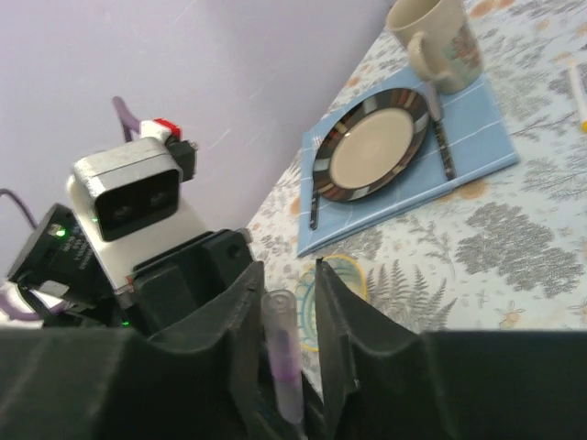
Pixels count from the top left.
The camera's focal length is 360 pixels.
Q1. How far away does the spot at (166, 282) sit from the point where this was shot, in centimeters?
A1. Roughly 16.9 cm.

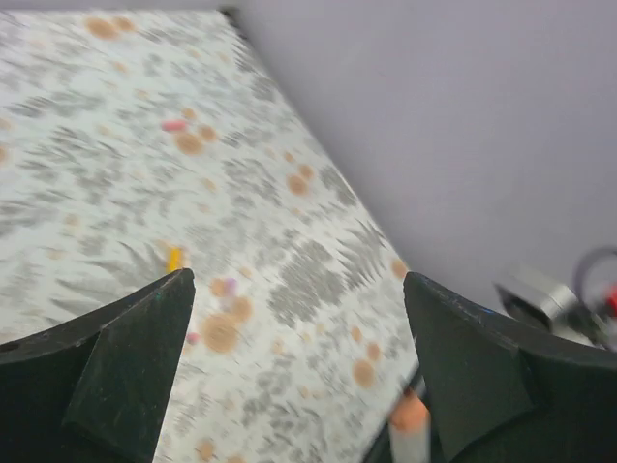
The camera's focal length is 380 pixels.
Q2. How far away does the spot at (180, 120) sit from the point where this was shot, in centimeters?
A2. Roughly 53.7 cm.

